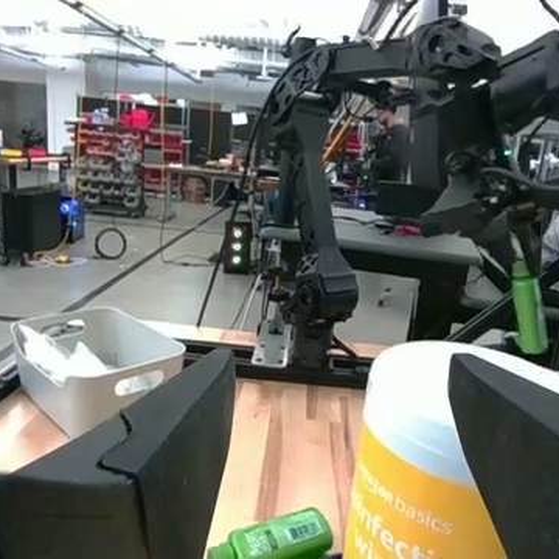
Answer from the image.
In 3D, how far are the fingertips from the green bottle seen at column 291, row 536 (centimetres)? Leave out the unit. 33.4
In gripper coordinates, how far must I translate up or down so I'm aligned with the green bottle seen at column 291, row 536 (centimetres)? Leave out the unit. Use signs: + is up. -26.4
